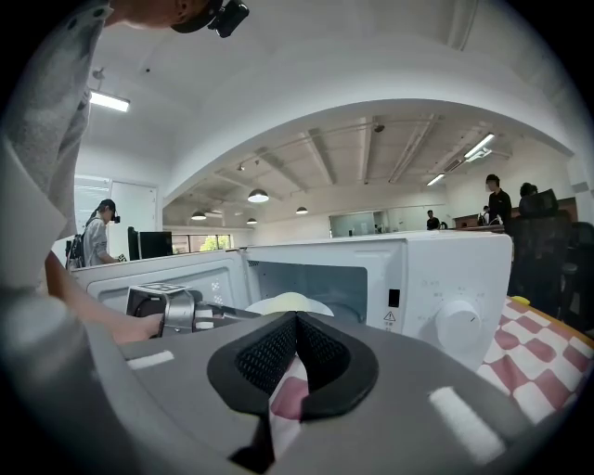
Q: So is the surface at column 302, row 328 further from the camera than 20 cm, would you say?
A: No.
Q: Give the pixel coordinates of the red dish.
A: The camera can't see the red dish from here.
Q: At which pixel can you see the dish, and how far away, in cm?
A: column 289, row 304, 22 cm
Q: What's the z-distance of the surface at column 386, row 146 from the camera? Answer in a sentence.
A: The surface at column 386, row 146 sits about 311 cm away.
